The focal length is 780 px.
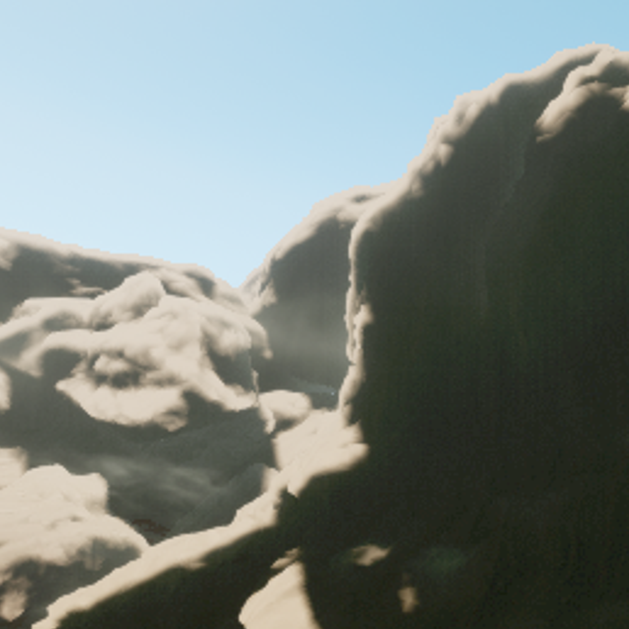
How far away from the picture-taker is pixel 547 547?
1239 inches

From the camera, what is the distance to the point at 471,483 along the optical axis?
33813mm

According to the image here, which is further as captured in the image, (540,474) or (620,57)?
(540,474)

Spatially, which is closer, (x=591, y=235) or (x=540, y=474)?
(x=591, y=235)

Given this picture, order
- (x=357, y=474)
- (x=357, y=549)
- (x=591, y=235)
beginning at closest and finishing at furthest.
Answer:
1. (x=591, y=235)
2. (x=357, y=549)
3. (x=357, y=474)

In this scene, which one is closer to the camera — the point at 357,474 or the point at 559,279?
the point at 559,279

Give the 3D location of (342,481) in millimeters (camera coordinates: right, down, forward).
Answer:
(1379, 6263, 33958)

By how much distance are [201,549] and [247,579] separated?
2152 millimetres

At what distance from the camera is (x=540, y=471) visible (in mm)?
34536

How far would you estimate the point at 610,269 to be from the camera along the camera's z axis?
29.8m

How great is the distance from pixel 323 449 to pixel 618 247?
594 inches

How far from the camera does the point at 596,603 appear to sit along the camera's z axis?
97.7 feet

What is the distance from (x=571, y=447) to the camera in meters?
34.4

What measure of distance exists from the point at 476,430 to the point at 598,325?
22.9 ft

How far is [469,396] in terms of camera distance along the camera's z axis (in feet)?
113

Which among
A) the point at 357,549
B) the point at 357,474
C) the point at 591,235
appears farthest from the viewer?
the point at 357,474

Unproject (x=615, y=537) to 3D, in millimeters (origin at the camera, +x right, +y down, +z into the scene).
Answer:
(11480, 7975, 30997)

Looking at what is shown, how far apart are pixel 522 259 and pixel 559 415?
7.39 meters

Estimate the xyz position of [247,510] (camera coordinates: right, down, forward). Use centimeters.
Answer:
(-286, 868, 4082)

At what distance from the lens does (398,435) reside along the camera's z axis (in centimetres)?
3463

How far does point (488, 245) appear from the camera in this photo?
3154 cm

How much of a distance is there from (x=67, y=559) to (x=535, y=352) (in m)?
48.2

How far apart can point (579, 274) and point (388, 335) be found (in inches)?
347
